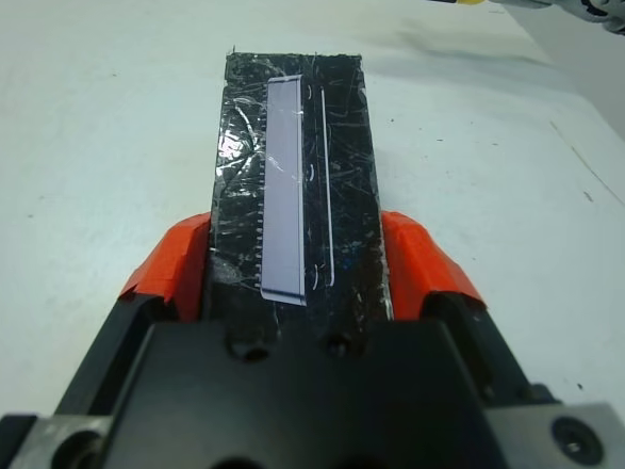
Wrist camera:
the spot at pixel (x=105, y=455) camera depth ... 0.04 m
sensor-to-spot at pixel (x=272, y=229) distance ... 0.11 m
distance from camera to the spot at pixel (x=483, y=44) ... 0.35 m
range to the spot at pixel (x=578, y=183) ... 0.20 m
point-to-point distance the spot at pixel (x=483, y=44)–the spot at pixel (x=272, y=229) ... 0.36 m
